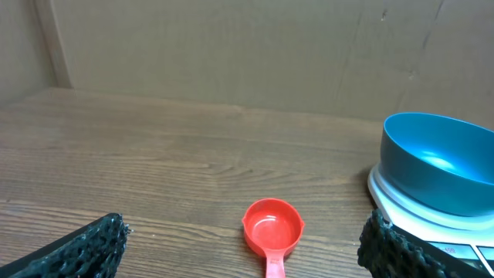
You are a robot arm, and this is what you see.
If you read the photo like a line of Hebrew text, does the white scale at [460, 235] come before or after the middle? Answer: before
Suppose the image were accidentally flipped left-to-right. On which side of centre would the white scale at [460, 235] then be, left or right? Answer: left
